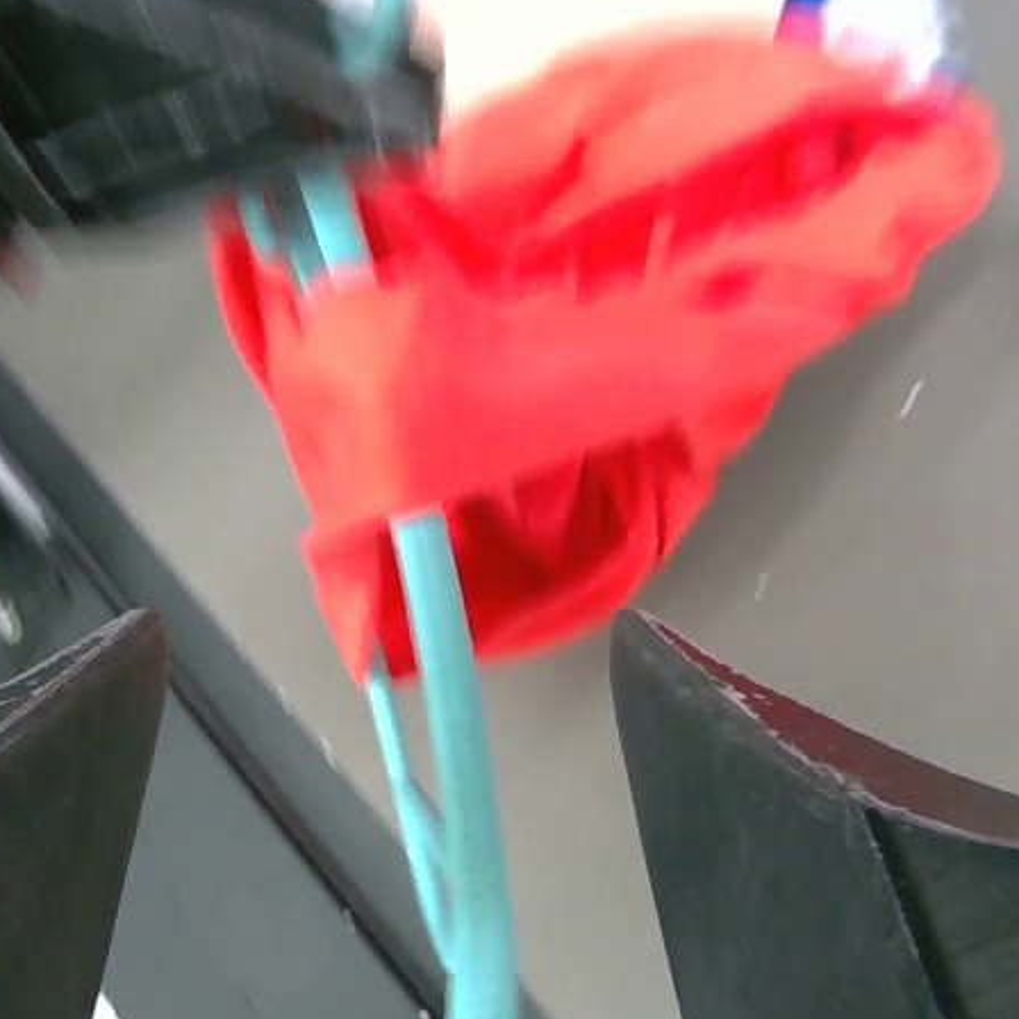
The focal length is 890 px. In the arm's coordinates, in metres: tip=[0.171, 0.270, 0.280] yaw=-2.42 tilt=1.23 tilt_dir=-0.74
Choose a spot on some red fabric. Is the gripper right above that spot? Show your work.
Red fabric: pixel (624, 249)
Going straight down, the gripper lands at: (420, 651)
Error right in the picture: about 0.043 m
Error up in the picture: about 0.207 m
Picture right, in the arm's axes = (cos(yaw), sin(yaw)) = (cos(-2.42), sin(-2.42)) = (-0.751, -0.661)
Picture up, in the arm's axes = (-sin(yaw), cos(yaw)) = (0.661, -0.751)
Move = error right * picture right + error up * picture up = 0.043 * (-0.751, -0.661) + 0.207 * (0.661, -0.751) = (0.105, -0.184) m
Target = tip + move = (0.171, 0.270) + (0.105, -0.184) = (0.276, 0.086) m
Distance to move = sqrt(0.105^2 + (-0.184)^2) = 0.212 m
Lined up (within 0.02 m)? 0.212 >= 0.02, so no
